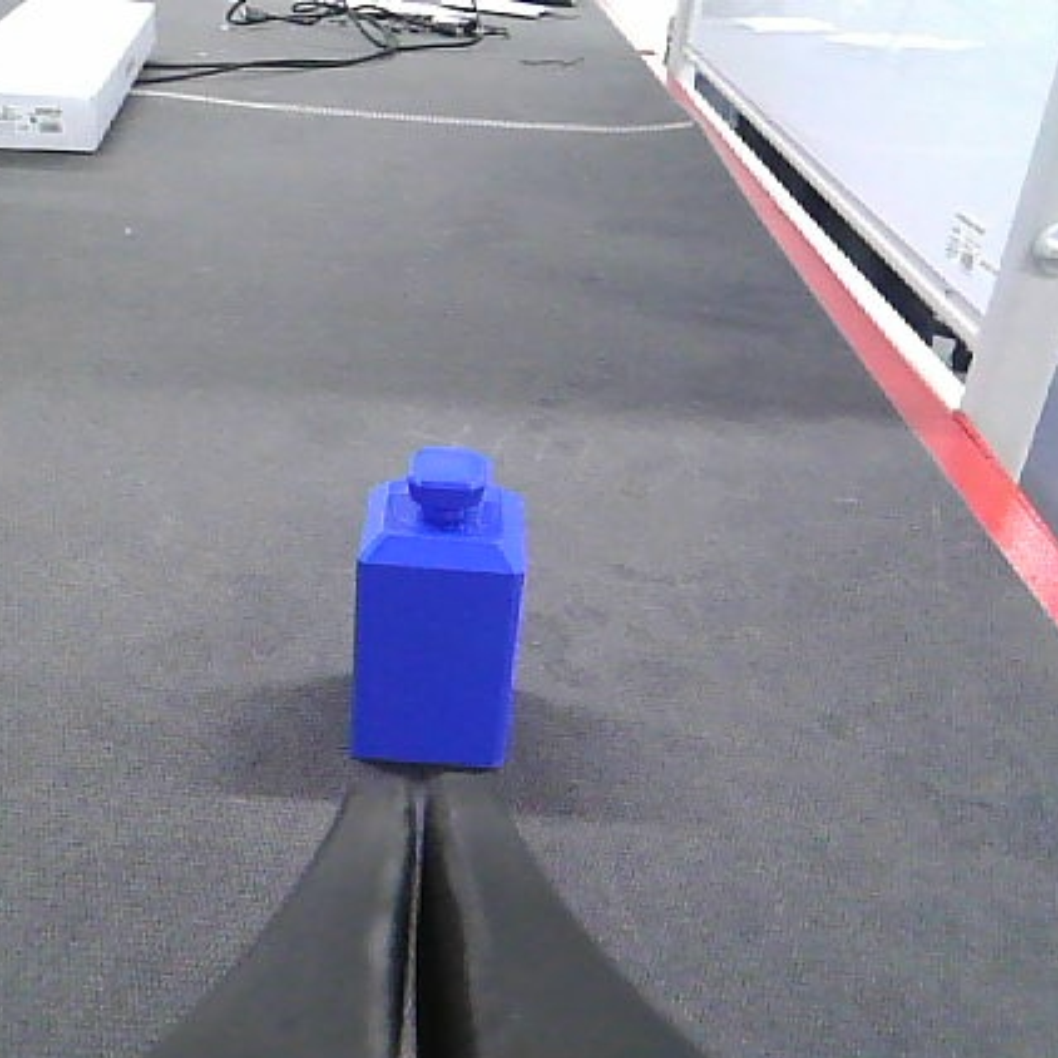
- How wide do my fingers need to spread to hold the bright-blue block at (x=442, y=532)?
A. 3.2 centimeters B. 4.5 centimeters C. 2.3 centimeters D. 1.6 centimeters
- B
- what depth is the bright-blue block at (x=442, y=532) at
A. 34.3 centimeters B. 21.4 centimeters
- A
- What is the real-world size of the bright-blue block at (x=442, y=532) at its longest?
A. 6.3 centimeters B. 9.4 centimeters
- B
